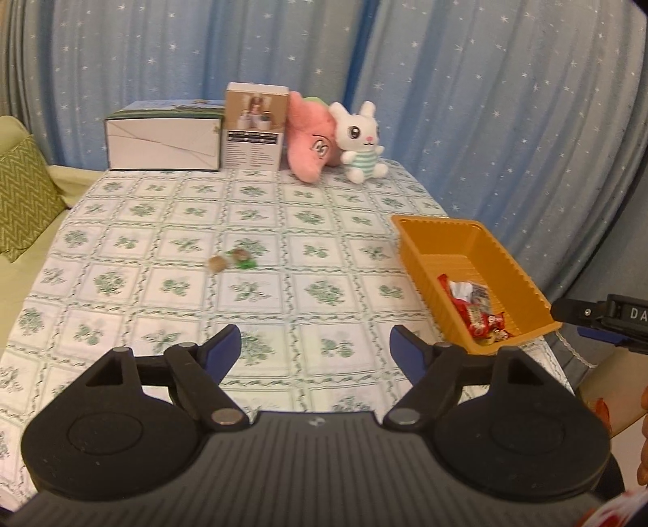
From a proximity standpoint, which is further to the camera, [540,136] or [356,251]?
[540,136]

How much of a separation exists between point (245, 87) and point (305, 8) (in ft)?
1.198

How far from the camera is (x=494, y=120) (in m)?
0.791

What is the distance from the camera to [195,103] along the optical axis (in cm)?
63.6

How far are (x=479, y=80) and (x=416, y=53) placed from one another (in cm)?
24.4

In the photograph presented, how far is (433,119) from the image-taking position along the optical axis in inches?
33.56

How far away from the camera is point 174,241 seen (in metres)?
0.436

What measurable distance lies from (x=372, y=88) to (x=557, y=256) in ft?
3.281

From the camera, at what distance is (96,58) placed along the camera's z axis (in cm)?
71.7

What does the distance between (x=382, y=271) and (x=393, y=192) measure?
0.301 m

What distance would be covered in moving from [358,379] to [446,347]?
0.246 m

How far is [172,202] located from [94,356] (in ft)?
1.080

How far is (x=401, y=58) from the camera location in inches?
27.08

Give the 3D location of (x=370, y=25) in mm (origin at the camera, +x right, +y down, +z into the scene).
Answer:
(147, -630, 644)

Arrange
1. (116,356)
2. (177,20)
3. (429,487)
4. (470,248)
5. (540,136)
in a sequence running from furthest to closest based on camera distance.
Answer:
(540,136)
(177,20)
(470,248)
(116,356)
(429,487)

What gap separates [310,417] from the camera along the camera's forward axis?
0.199 feet

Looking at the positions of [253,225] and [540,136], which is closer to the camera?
[253,225]

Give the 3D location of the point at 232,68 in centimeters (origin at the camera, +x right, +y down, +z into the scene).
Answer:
(-26.3, -58.7, 79.1)

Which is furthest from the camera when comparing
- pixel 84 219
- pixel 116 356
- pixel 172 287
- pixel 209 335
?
pixel 84 219

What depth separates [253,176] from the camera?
642 millimetres

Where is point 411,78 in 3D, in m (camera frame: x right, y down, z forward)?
(0.269, -0.503, 0.725)

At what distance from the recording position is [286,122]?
647 mm

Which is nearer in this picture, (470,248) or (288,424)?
(288,424)
